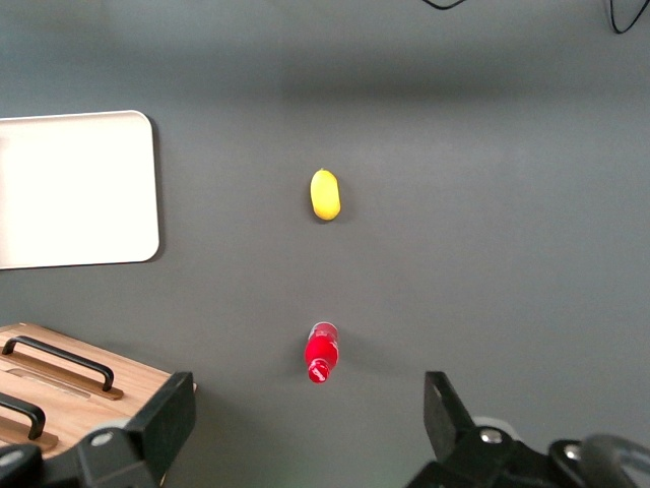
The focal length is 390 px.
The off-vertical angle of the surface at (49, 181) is 89 degrees.
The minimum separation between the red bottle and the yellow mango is 17.5 cm.
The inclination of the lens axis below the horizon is 89 degrees.
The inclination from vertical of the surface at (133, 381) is 1 degree.
